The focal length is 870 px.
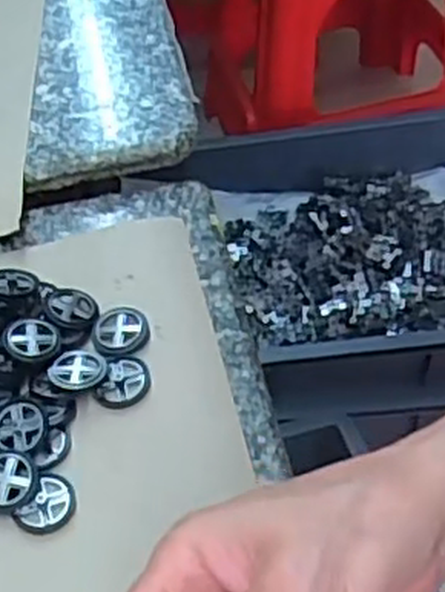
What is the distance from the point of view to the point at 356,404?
1066 mm

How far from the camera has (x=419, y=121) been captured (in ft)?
4.130

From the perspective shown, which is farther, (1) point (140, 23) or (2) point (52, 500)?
(1) point (140, 23)

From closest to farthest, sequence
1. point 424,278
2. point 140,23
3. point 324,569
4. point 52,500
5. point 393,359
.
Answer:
point 324,569, point 52,500, point 140,23, point 393,359, point 424,278

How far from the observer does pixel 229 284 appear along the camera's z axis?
43.9 centimetres

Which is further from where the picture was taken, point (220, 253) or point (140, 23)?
point (140, 23)

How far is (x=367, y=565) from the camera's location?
0.249m

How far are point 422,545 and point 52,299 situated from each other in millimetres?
228

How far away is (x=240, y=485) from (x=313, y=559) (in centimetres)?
12.0

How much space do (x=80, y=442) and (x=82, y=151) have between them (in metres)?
0.182

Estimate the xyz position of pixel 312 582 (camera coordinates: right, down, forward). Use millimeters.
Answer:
(25, 80, 243)

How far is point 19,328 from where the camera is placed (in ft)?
1.316

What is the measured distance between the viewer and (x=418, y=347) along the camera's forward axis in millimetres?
1015

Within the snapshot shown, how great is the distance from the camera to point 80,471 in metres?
0.369

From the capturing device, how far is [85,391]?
38.8cm

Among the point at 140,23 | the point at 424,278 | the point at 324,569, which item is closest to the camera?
the point at 324,569

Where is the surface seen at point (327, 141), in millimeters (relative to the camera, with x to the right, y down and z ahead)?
(146, -216, 1265)

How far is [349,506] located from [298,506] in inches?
0.58

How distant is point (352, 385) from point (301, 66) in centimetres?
66.8

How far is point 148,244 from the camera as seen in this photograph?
460 millimetres

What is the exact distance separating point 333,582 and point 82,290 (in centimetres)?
22.6

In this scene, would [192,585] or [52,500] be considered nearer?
[192,585]

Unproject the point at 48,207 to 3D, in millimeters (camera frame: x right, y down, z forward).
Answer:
(-98, -50, 486)
